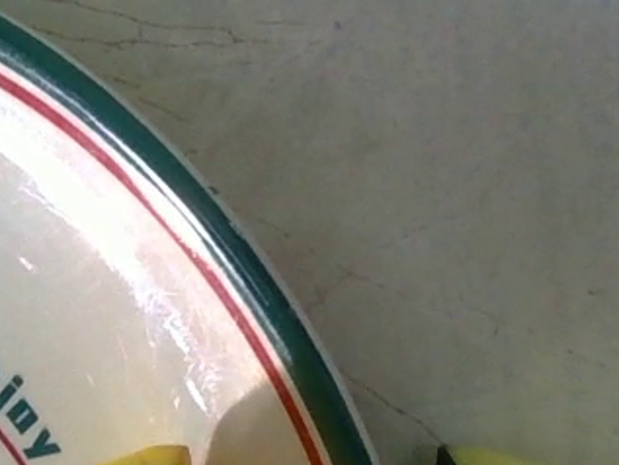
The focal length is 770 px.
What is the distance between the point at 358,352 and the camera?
0.310 feet

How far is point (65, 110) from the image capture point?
8.1cm

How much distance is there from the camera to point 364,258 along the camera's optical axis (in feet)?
0.304

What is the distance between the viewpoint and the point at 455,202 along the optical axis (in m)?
0.089

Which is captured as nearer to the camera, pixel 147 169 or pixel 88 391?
pixel 147 169

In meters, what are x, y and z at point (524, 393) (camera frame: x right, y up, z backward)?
(0.025, -0.019, -0.090)

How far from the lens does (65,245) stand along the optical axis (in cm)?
9.7

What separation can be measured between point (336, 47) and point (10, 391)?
0.064 metres

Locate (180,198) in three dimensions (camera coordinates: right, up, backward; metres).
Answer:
(-0.013, 0.004, -0.077)

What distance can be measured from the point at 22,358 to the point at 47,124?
36 millimetres

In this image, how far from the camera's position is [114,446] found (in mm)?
101

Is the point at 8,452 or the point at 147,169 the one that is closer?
the point at 147,169

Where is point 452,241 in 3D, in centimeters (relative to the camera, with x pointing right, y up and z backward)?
(1.7, -0.1, -8.9)

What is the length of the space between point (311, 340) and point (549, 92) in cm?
3.8

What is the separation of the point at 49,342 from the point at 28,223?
0.64 inches

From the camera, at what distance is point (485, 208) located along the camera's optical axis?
8.8 cm

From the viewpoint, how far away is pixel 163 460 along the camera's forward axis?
86 mm

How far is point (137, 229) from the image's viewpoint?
8.7 centimetres

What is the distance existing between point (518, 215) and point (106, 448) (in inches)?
2.38

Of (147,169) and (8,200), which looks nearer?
(147,169)
